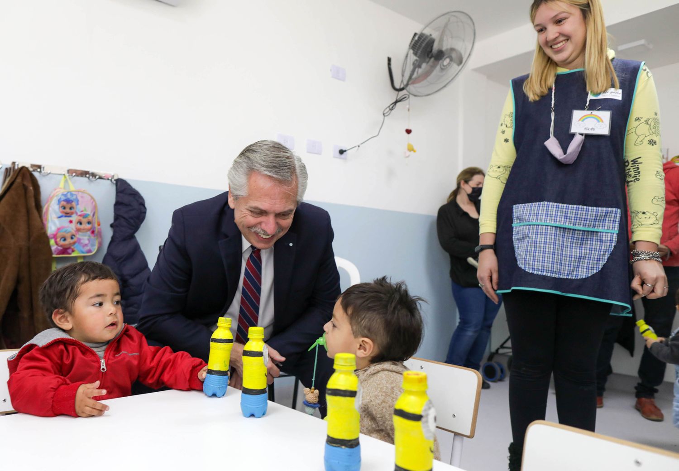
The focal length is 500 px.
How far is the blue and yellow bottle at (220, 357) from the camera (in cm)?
103.2
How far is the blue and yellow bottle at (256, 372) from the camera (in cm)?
90.1
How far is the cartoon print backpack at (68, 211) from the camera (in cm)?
217.2
